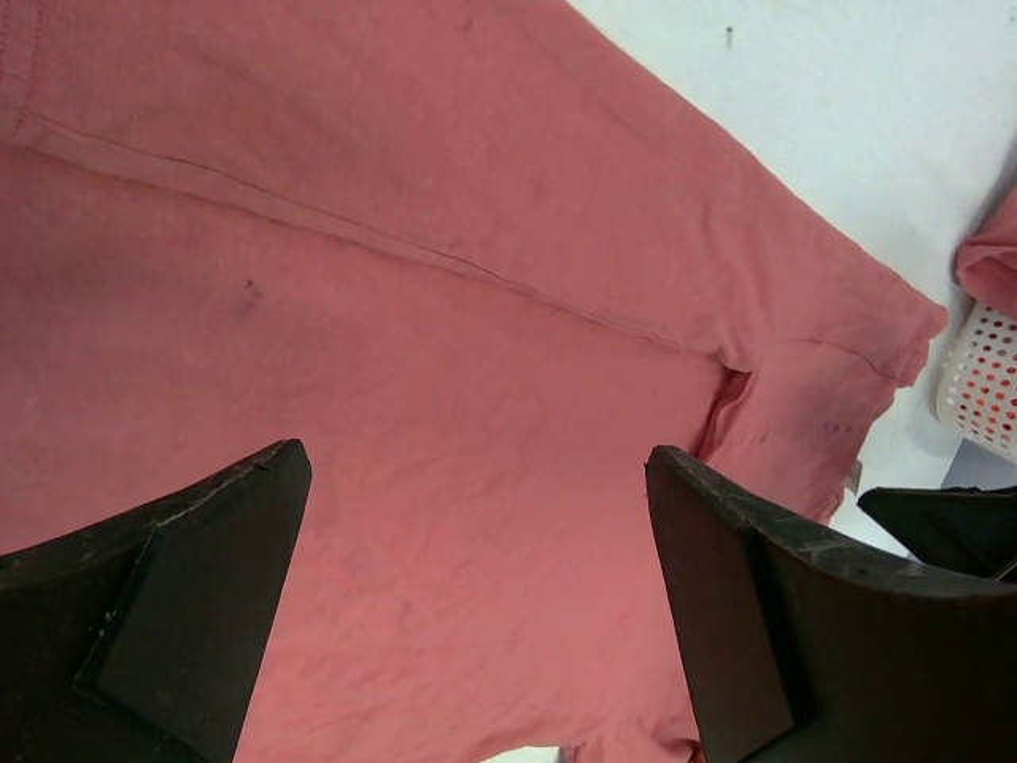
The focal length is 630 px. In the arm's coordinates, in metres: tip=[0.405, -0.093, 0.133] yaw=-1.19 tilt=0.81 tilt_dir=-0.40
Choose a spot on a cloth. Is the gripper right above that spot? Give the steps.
Cloth: pixel (425, 239)
Where the gripper would land: (313, 353)
Offset right in the picture: about 0.047 m
Offset up in the picture: about 0.038 m
Picture right, in the arm's axes = (cos(yaw), sin(yaw)) = (cos(-1.19), sin(-1.19)) = (0.372, -0.928)
Picture up, in the arm's axes = (-sin(yaw), cos(yaw)) = (0.928, 0.372)
Move = offset right * picture right + offset up * picture up = 0.047 * (0.372, -0.928) + 0.038 * (0.928, 0.372) = (0.053, -0.029) m
New position = tip + move = (0.405, -0.093) + (0.053, -0.029) = (0.458, -0.122) m
Length of the move = sqrt(0.053^2 + (-0.029)^2) = 0.060 m
Lined up (within 0.02 m)? 0.060 >= 0.02, so no
